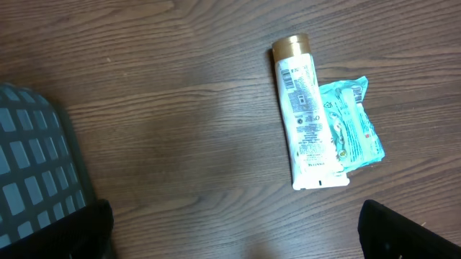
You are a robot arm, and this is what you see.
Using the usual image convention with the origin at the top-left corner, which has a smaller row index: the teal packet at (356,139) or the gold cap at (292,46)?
the gold cap
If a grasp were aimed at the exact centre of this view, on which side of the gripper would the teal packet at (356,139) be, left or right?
right
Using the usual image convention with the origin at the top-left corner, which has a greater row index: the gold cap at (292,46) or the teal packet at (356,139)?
the teal packet
